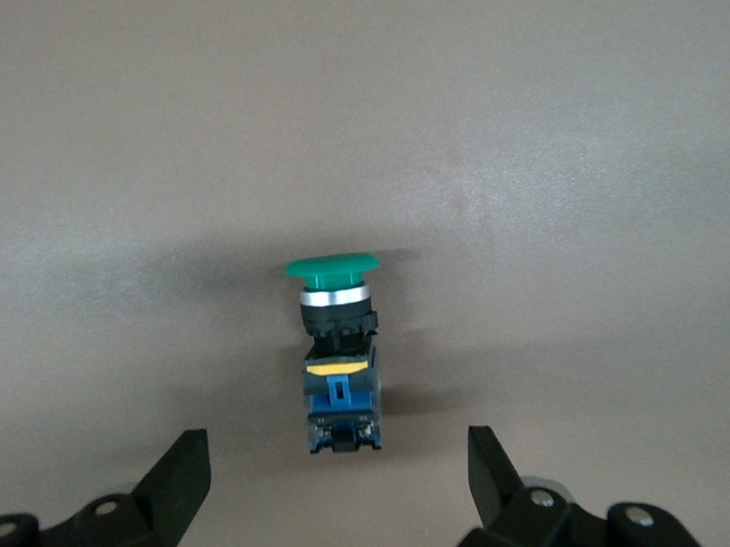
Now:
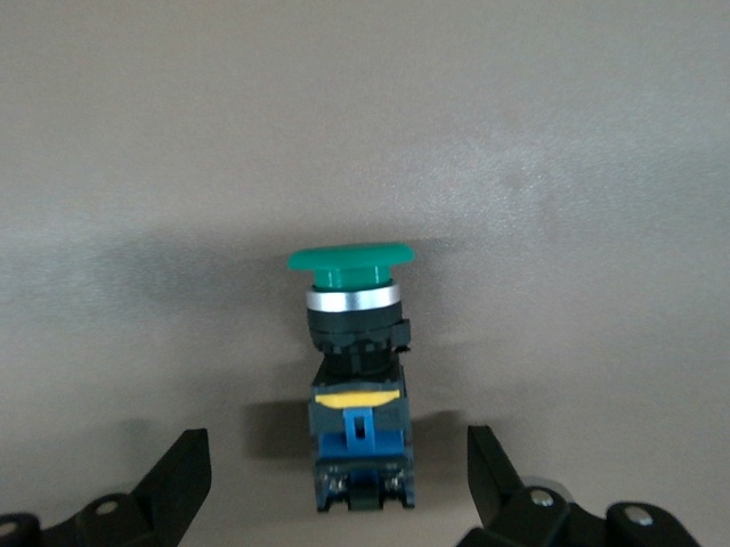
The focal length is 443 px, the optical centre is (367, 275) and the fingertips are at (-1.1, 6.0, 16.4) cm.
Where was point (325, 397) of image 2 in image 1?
[313, 367]
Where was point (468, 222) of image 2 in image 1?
[424, 236]
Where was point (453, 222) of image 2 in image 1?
[412, 236]
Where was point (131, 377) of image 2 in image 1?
[167, 359]
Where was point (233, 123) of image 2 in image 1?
[242, 163]
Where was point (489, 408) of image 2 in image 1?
[445, 380]
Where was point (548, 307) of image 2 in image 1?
[488, 300]
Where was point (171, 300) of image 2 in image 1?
[197, 300]
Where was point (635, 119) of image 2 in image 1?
[551, 154]
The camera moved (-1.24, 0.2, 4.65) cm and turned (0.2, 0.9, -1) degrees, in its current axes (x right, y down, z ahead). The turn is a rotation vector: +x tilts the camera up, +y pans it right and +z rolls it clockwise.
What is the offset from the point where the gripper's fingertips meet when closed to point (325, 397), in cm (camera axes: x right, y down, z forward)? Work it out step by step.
Same point in image 1: (313, 367)
Lens distortion: small
Without the rotation = (313, 367) rotated by (-0.2, -0.9, 1) degrees = (304, 368)
Shift in y = 368 − 397 = -29 px
Pixels from centre = 368 − 275 = 93 px
Depth = (focal length × move down − pixels from centre × move ahead) ÷ shift = (443 × 0.2 − 93 × 4.65) ÷ (-29) = (88.6 − 432.45) ÷ (-29) = -343.85 ÷ (-29) = 11.9 cm
Right of the camera = (x − centre x) × depth ÷ focal length = (325 − 367) × 11.9 ÷ 443 = -1.1 cm
Down from the camera = (y − centre y) × depth ÷ focal length = (397 − 275) × 11.9 ÷ 443 = 3.3 cm
Offset = (right, down, depth) − fingertips = (-1.1, 3.3, 11.9) − (-1.1, 6.0, 16.4) = (0.0, -2.7, -4.5) cm
Between the fingers? no
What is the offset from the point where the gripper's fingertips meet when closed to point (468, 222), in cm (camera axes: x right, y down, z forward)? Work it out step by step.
Same point in image 1: (424, 236)
Lens distortion: small
Without the rotation = (424, 236) rotated by (-0.2, -0.9, 1) degrees = (418, 239)
Shift in x = 418 − 468 = -50 px
Pixels from centre = 418 − 367 = 51 px
Depth = (focal length × move right − pixels from centre × move ahead) ÷ shift = (443 × (-1.24) − 51 × 4.65) ÷ (-50) = (-549.32 − 237.15) ÷ (-50) = -786.47 ÷ (-50) = 15.7 cm
Right of the camera = (x − centre x) × depth ÷ focal length = (468 − 367) × 15.7 ÷ 443 = 3.6 cm
Down from the camera = (y − centre y) × depth ÷ focal length = (222 − 275) × 15.7 ÷ 443 = -1.9 cm
Offset = (right, down, depth) − fingertips = (3.6, -1.9, 15.7) − (-1.1, 6.0, 16.4) = (4.7, -7.9, -0.7) cm
Between the fingers? no
